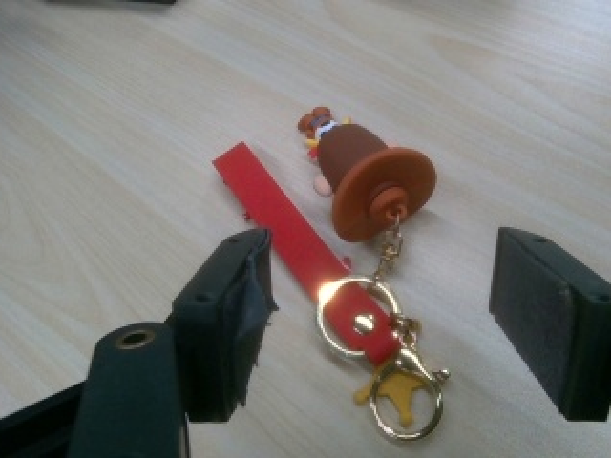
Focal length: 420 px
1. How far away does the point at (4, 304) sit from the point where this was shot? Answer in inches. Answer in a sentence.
In camera coordinates, the point at (4, 304) has a depth of 7.3 inches.
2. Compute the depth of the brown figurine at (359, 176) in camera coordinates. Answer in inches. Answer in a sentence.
The distance from the camera to the brown figurine at (359, 176) is 5.4 inches.
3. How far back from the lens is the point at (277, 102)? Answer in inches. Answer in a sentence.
The picture puts the point at (277, 102) at a depth of 7.9 inches.
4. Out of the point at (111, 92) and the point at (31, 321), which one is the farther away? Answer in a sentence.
Looking at the point at (111, 92) and the point at (31, 321), the one further back is the point at (111, 92).
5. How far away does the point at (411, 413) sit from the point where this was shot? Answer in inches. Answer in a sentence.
The distance from the camera to the point at (411, 413) is 5.2 inches.
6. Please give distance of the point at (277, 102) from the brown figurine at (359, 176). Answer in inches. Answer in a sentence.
The brown figurine at (359, 176) lies at a distance from the point at (277, 102) of about 3.3 inches.
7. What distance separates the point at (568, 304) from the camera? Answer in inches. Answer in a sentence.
The point at (568, 304) appears at a camera distance of 2.7 inches.
